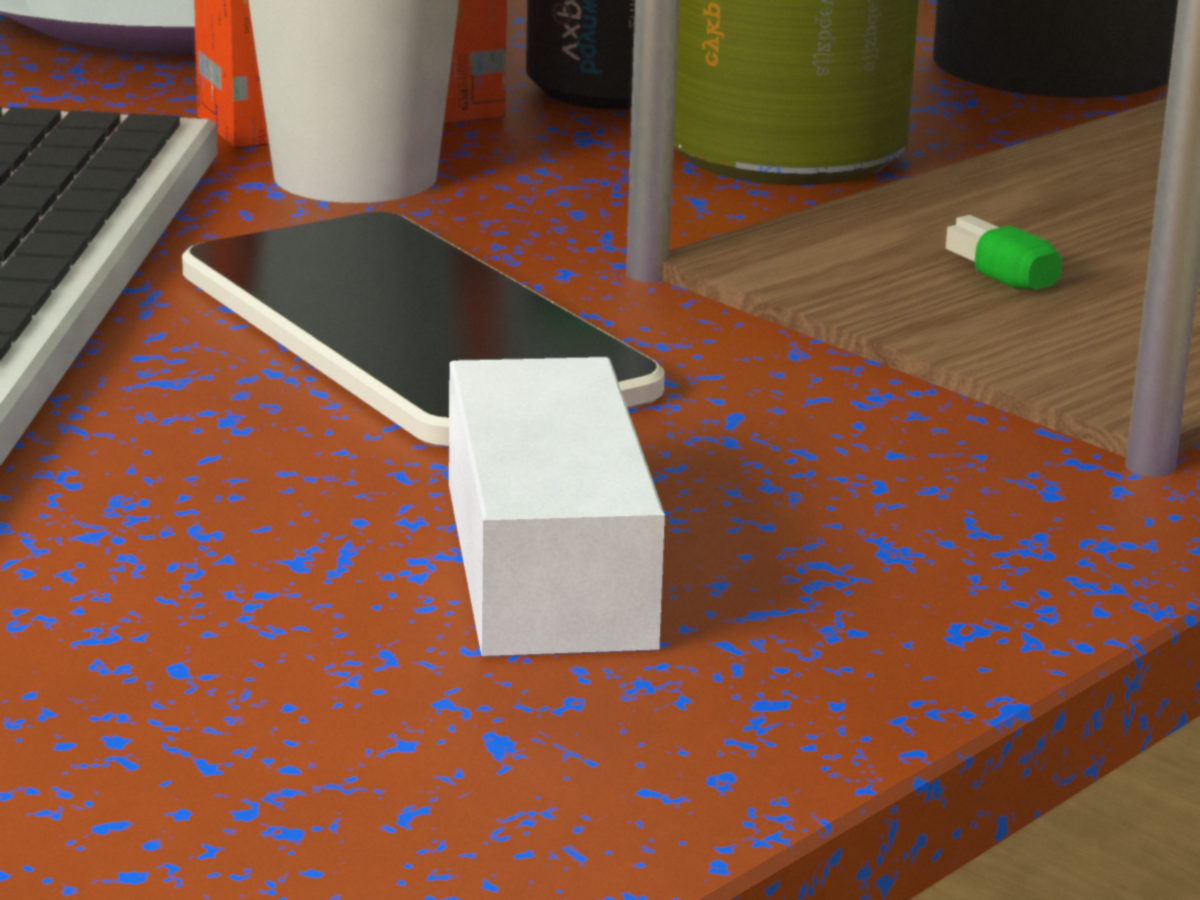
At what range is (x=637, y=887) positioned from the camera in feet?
1.66

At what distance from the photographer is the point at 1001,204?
0.85 metres

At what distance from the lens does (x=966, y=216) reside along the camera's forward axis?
2.626 feet

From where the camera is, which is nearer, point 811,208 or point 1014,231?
point 1014,231

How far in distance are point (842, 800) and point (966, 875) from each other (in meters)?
1.44

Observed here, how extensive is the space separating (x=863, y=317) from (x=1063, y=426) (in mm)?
78

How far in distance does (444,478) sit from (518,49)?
37.9 cm

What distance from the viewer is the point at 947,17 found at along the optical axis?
995 millimetres

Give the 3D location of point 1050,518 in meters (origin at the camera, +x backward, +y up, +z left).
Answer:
(-0.655, -0.016, -0.107)

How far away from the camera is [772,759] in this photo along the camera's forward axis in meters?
0.55

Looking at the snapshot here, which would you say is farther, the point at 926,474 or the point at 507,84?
the point at 507,84

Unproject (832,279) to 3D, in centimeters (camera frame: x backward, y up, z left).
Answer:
(-78.5, 4.8, -6.6)

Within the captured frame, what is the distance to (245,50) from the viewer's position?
0.88m

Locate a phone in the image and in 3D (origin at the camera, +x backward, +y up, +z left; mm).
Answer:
[398,312], at (-744, 37, 54)

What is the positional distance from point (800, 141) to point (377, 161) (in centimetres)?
13.2

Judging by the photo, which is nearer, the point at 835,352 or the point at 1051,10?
the point at 835,352

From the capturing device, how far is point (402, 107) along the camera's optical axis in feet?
2.76

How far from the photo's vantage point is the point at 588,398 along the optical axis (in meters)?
0.63
